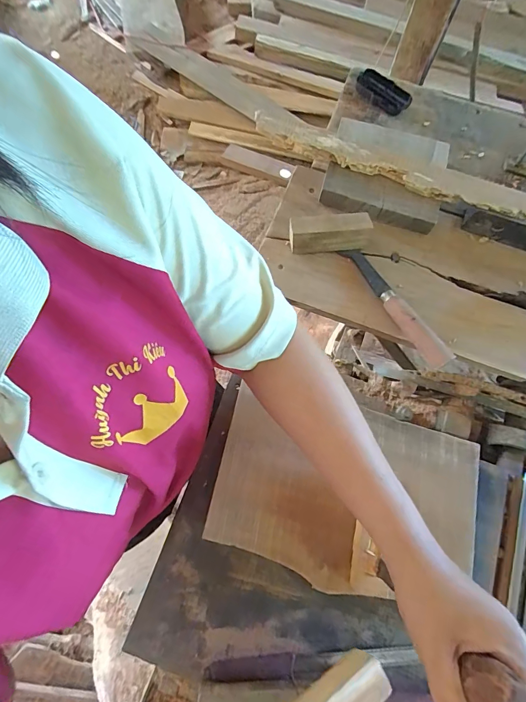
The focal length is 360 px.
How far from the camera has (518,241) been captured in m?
0.602

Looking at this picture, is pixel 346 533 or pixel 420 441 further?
pixel 420 441

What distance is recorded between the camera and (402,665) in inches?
18.40

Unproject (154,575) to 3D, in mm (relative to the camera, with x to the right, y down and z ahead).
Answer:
(-150, 310, 500)

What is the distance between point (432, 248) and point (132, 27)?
2.492m

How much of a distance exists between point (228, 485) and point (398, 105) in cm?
76.0

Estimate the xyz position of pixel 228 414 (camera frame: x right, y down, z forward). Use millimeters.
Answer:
(-53, 97, 558)

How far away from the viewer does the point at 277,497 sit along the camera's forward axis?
50.5 centimetres

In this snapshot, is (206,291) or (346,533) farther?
(346,533)

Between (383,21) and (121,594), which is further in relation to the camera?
(383,21)

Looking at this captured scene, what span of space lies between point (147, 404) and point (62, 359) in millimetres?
68

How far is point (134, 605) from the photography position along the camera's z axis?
846 mm

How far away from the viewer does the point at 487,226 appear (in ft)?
1.954

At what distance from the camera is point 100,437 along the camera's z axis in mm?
217

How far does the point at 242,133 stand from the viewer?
1.773 m

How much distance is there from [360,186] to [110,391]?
1.848ft

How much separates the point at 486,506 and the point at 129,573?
33.55 inches

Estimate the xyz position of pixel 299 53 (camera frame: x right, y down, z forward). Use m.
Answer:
(0.191, -1.574, 1.910)

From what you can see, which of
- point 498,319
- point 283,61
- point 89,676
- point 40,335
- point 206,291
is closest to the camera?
point 40,335

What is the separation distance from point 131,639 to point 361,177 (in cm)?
76.9

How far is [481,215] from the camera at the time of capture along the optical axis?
58.4 centimetres

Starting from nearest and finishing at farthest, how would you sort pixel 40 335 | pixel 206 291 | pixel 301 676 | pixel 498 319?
1. pixel 40 335
2. pixel 206 291
3. pixel 301 676
4. pixel 498 319

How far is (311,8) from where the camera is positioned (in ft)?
6.688
